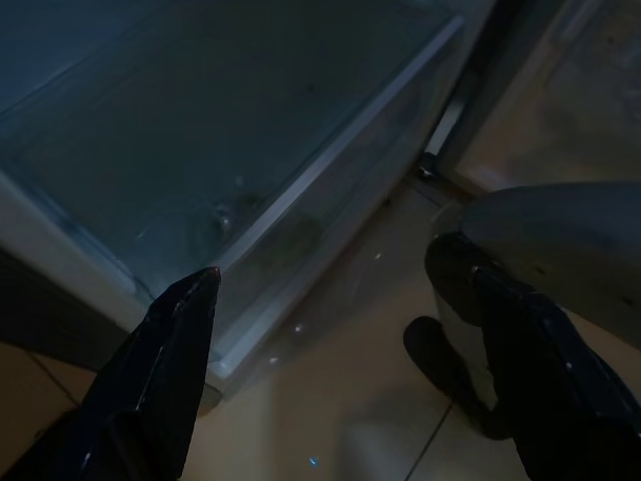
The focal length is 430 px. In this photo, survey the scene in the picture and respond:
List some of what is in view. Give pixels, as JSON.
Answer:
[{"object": "bottom drawer", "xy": [244, 148]}]

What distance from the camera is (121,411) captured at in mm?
64

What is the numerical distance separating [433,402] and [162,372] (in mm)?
617

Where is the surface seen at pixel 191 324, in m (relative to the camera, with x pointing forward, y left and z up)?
(0.088, 0.026, -0.017)

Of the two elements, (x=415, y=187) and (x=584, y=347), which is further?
(x=415, y=187)

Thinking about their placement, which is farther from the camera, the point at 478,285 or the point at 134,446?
the point at 478,285

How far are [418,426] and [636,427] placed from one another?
60.0 centimetres

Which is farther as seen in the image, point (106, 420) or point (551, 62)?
point (551, 62)

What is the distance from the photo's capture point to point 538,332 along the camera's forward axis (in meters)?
0.079

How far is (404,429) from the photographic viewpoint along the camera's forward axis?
601mm

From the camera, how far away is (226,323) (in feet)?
1.613

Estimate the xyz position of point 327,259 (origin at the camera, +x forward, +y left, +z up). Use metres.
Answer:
(0.642, -0.011, -0.028)

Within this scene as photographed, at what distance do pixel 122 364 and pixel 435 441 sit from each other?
2.038 feet

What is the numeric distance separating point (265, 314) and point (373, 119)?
297mm

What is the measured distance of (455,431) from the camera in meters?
0.607

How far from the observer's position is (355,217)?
0.614 metres

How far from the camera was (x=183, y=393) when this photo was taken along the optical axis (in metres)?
0.082

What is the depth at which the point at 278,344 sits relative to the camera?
61.4 centimetres
